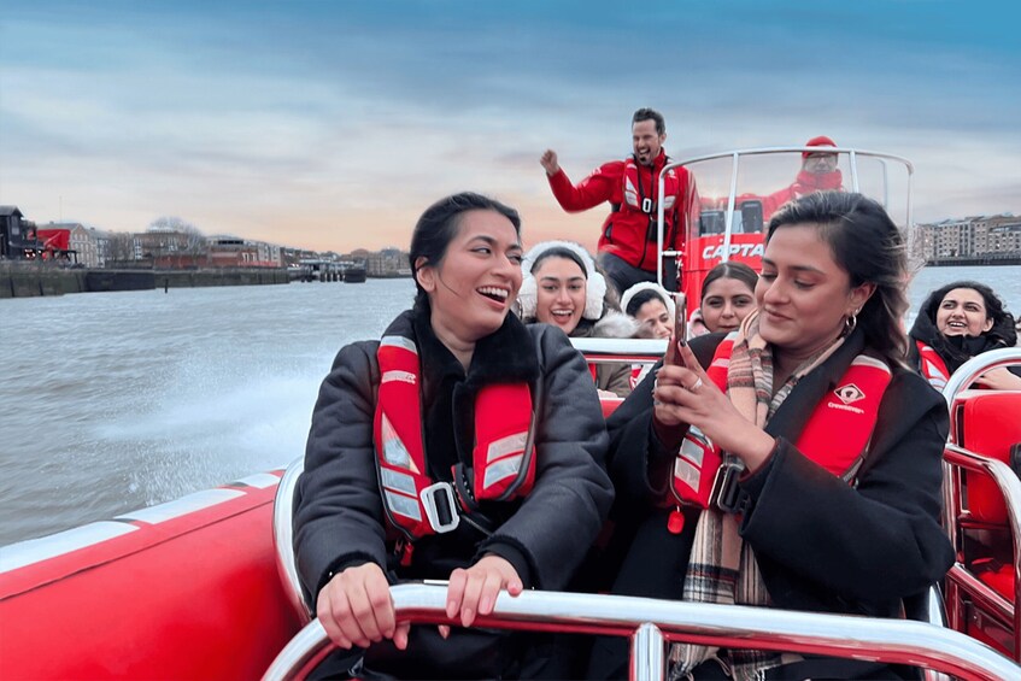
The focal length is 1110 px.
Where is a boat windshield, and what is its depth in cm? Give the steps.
Pixel: (764, 193)
Edges: (661, 234), (904, 159)
Span in pixels = sqrt((904 - 661)^2 + (234 - 159)^2) = 254 px
Actual span: about 100.8 cm
Distance from the camera = focal length * actual span / span in pixels = 1110 * 100.8 / 254 = 440.5 cm
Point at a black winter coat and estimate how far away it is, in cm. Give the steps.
Pixel: (815, 503)
Edges: (610, 464), (938, 517)
Span in pixels = sqrt((938 - 610)^2 + (517 - 464)^2) = 332 px
Actual span: about 55.5 cm
Distance from the camera = focal length * actual span / span in pixels = 1110 * 55.5 / 332 = 185.6 cm
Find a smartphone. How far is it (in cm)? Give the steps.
Pixel: (678, 330)
Edges: (674, 365), (682, 293)
Span in pixels = sqrt((682 - 674)^2 + (365 - 293)^2) = 72 px
Actual span: about 11.8 cm
Distance from the camera = focal length * actual span / span in pixels = 1110 * 11.8 / 72 = 181.9 cm
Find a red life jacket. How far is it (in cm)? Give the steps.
Pixel: (813, 439)
Edges: (670, 480), (885, 391)
Span in pixels = sqrt((885 - 670)^2 + (480 - 391)^2) = 233 px
Actual span: about 40.2 cm
Distance from the camera = focal length * actual span / span in pixels = 1110 * 40.2 / 233 = 191.5 cm
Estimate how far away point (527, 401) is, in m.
2.030
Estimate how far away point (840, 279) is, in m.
1.946
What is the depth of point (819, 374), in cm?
192.1
